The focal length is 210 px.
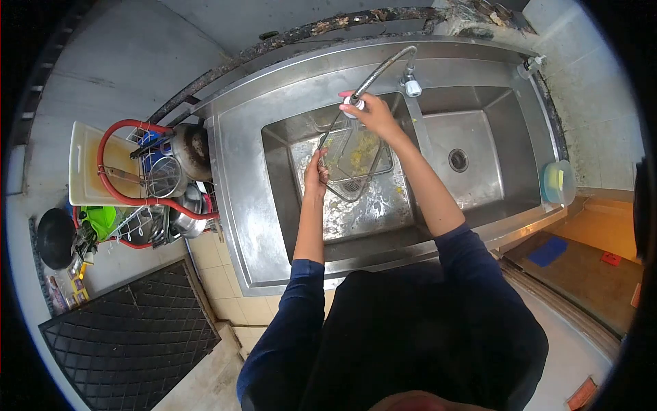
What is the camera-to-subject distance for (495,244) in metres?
0.558

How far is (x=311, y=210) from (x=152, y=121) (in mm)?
726

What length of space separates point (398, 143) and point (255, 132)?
1.698ft

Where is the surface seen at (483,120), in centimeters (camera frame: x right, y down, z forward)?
(80.0, -46.8, 78.7)

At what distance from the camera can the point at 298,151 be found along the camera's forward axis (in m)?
0.948

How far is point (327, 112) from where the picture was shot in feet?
2.837

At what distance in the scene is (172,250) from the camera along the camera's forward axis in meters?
1.440

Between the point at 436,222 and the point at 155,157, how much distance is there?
854 millimetres

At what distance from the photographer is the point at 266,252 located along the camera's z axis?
0.698 metres

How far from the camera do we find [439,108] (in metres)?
0.827

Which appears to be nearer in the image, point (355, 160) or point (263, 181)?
point (263, 181)

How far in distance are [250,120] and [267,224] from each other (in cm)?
37.9

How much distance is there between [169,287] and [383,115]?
1771 mm

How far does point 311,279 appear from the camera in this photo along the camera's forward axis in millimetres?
427

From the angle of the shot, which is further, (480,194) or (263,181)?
(480,194)

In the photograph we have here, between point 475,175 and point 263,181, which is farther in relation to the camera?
point 475,175

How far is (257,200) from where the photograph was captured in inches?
26.92

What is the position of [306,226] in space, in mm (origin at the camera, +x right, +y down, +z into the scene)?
(-54, 36, 510)

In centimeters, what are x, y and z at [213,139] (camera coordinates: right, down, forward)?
(-44.2, -27.6, 68.6)

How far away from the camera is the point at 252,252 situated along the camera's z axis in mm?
707

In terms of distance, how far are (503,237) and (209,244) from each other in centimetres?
210.7
